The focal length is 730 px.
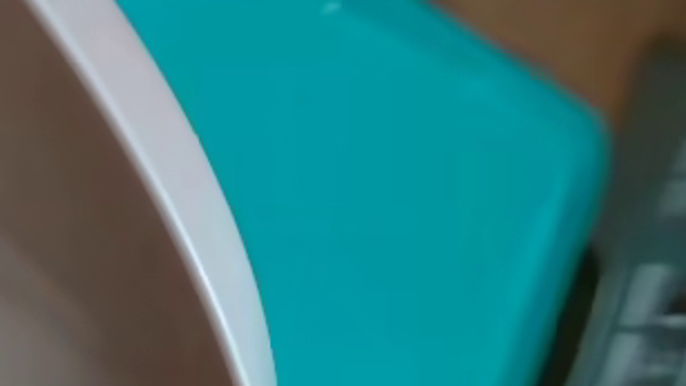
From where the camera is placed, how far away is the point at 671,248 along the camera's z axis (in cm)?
52.8

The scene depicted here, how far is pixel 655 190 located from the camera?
0.540 m

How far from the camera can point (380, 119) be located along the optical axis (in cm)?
35.5

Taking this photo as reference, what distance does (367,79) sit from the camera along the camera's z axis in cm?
34.0

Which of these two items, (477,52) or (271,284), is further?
(477,52)

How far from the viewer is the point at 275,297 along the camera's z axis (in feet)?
1.098

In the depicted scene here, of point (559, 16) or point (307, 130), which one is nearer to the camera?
point (307, 130)

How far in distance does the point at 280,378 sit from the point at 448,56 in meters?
0.182

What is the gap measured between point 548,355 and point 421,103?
27.4cm

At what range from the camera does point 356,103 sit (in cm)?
33.9

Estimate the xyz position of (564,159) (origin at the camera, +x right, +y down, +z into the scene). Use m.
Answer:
(0.148, -0.023, 0.506)

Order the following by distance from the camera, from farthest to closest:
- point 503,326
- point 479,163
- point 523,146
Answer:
1. point 503,326
2. point 523,146
3. point 479,163

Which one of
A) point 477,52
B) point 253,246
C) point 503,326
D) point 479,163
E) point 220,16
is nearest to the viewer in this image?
point 220,16

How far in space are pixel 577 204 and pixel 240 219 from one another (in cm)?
30.1

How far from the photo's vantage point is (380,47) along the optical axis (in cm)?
34.1

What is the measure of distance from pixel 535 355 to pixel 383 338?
0.558 feet

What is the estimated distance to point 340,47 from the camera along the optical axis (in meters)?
0.322

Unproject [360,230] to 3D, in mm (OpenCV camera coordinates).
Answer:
(8, 19, 366)

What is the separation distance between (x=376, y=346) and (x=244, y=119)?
17.0 centimetres

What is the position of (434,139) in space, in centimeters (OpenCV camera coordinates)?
(4.8, -2.9, 39.2)

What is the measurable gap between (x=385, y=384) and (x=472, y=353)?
0.294 ft

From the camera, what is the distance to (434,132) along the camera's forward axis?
390 millimetres

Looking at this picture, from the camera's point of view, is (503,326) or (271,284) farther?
(503,326)
